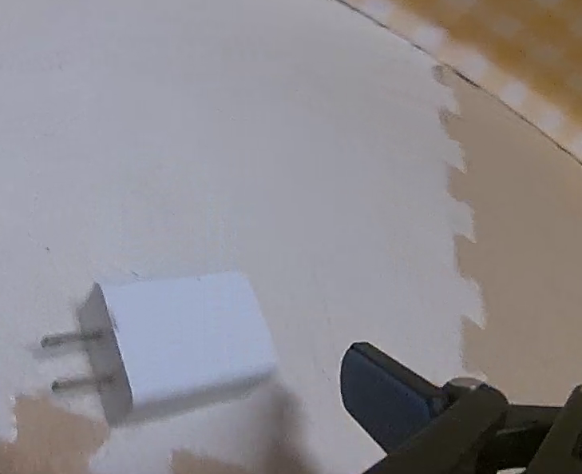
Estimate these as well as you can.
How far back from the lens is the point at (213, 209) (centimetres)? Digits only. 21.6
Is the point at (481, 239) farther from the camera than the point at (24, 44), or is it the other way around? point at (481, 239)
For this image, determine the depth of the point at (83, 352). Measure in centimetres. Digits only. 16.3
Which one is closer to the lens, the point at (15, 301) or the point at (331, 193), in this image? point at (15, 301)
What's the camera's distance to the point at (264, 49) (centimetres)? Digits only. 28.7
